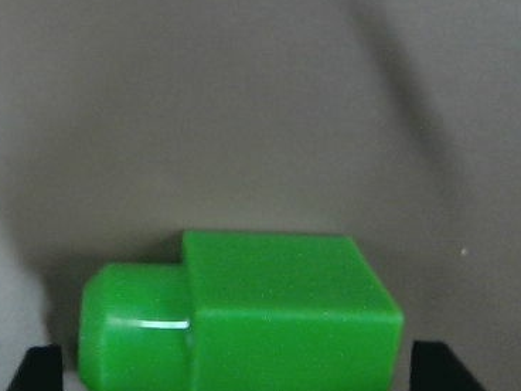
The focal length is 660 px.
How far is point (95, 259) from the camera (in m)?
0.143
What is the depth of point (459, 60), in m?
0.136
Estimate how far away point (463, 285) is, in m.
0.154
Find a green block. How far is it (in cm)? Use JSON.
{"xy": [262, 340], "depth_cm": 11.4}
